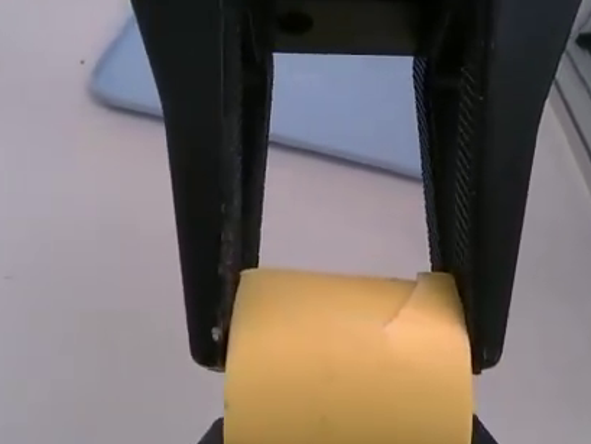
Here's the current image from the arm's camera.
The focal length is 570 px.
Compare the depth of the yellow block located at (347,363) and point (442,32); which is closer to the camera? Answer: The yellow block located at (347,363)
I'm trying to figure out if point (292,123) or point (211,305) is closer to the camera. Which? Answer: Point (211,305)
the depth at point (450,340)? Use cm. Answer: Approximately 7.4 cm
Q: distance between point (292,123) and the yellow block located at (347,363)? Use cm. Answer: Approximately 45.4 cm
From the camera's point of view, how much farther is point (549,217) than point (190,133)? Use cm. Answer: Approximately 44.0 cm
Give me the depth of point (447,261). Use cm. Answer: Approximately 8.9 cm
